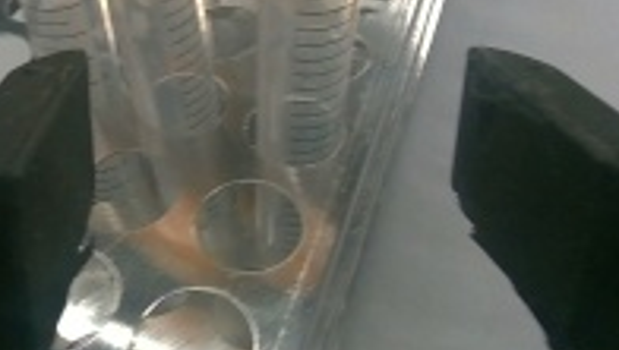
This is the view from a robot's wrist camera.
The spot at pixel [595, 29] sits 0.268 m from the camera.
The camera sees the spot at pixel [197, 316] at a depth of 0.110 m.
From the spot at pixel [153, 263] to the spot at pixel [197, 316] it is 0.012 m.
The estimated depth of the spot at pixel [345, 241] from the camera is 0.122 m.
Seen from the camera, the spot at pixel [210, 348] lies at a depth of 0.107 m.
